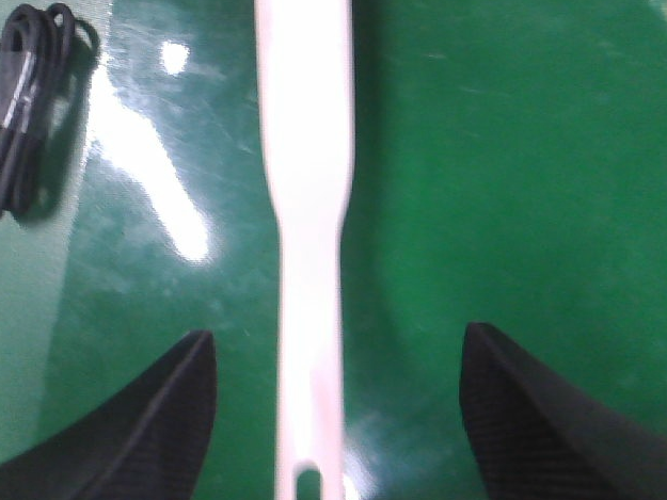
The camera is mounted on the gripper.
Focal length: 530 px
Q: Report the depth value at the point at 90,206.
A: The camera is 0.272 m from the point at 90,206.
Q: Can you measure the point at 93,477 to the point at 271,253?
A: approx 0.209 m
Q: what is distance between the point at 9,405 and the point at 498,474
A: The distance is about 0.265 m.
